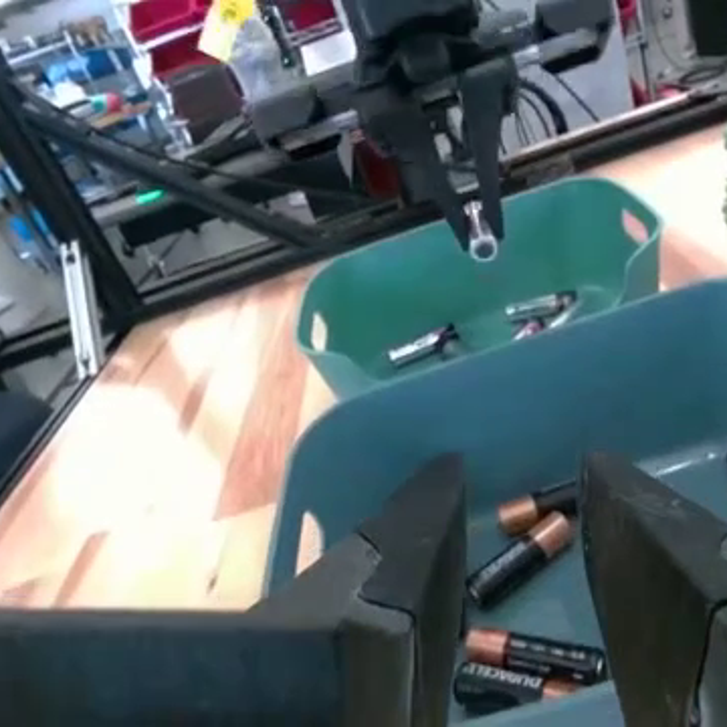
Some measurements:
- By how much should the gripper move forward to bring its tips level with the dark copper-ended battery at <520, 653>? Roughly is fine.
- 8 cm.
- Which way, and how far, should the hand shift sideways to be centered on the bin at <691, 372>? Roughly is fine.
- Right 9 cm.
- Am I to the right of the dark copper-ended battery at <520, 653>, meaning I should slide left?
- No.
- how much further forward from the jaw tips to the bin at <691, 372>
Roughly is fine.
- 17 cm.
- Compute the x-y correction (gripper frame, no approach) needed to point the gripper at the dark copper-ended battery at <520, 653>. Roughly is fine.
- Right 1 cm and down 12 cm.
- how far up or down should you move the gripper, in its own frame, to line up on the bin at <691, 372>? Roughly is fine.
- Down 4 cm.
